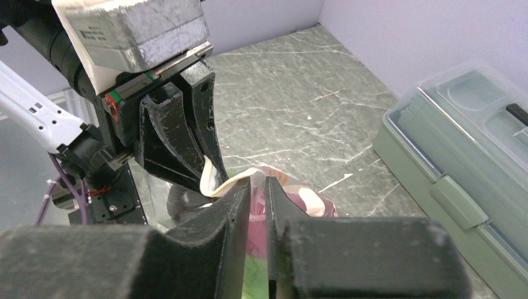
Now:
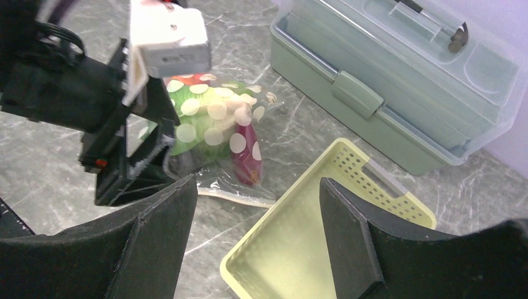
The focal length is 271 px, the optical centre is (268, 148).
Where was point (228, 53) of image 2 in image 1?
[336, 126]
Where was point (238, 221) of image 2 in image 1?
hidden
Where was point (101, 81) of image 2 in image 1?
moved
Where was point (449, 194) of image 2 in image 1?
out of view
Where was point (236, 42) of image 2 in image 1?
[346, 117]
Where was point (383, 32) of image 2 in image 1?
[502, 153]
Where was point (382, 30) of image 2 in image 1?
[502, 151]
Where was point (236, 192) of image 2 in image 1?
hidden
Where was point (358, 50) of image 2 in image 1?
[470, 162]
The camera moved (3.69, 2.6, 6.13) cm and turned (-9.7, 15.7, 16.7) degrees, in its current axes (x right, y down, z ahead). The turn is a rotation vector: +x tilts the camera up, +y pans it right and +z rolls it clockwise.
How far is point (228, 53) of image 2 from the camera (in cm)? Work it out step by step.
In image 1: (336, 126)
Lens distortion: small
With the camera's turn undone = (336, 126) rotated by (9.7, -15.7, -16.7) degrees = (246, 72)
Parallax in y = 72 - 53 = 19 px
Pixels from centre = 72 - 148 = -76 px
Depth = (focal length × move down - pixels from centre × move ahead) / parallax = (271 × 2.6 - (-76) × 6.13) / 19 = (704.6 - (-465.88)) / 19 = 1170.48 / 19 = 61.6 cm
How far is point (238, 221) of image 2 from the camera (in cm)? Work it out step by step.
In image 1: hidden, so can't triangulate
Depth by eye ≈ 46.3 cm
